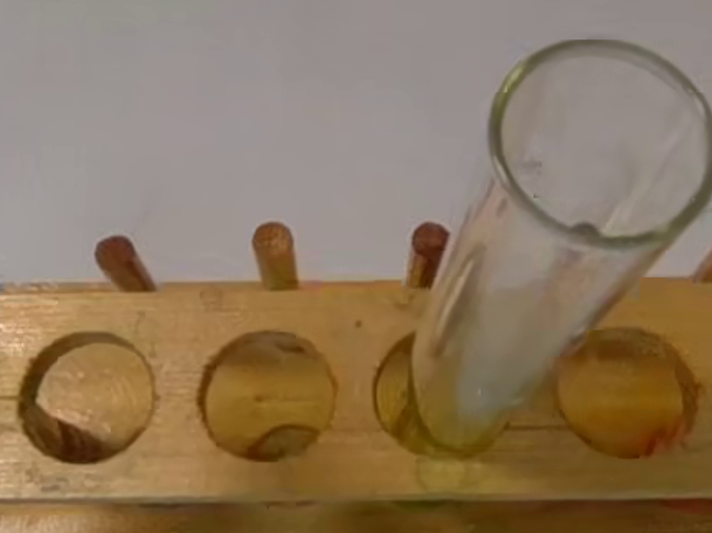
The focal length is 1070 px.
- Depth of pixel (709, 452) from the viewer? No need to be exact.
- It's roughly 0.18 metres from the lens.
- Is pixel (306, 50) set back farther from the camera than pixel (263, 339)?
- yes
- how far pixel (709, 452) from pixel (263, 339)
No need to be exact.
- approx 0.08 metres
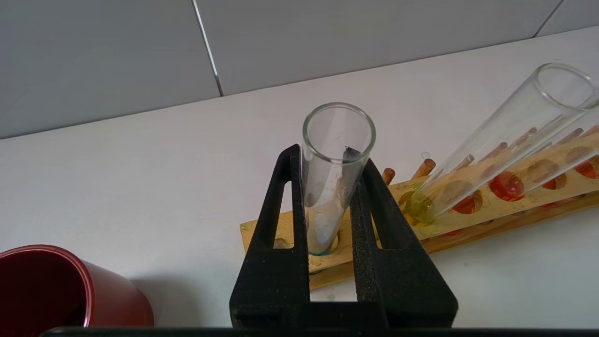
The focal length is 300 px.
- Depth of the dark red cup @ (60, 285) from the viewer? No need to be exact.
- It's roughly 0.20 metres from the lens.
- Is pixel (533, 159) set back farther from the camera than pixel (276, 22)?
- no
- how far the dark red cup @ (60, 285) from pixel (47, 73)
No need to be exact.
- approx 0.18 metres
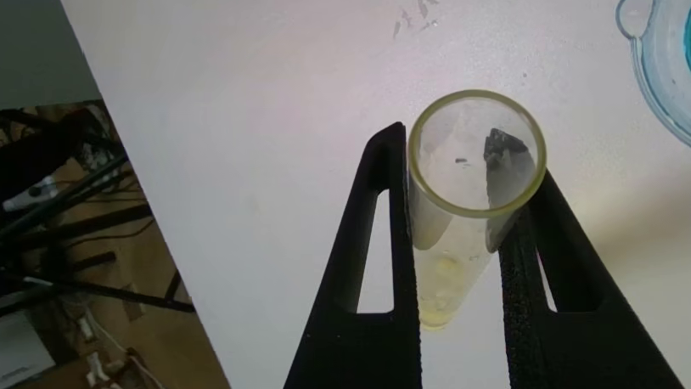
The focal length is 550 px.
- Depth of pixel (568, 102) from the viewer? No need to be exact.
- It's roughly 0.24 metres from the lens.
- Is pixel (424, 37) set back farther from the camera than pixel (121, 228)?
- no
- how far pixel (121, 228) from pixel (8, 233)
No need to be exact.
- approx 0.83 metres
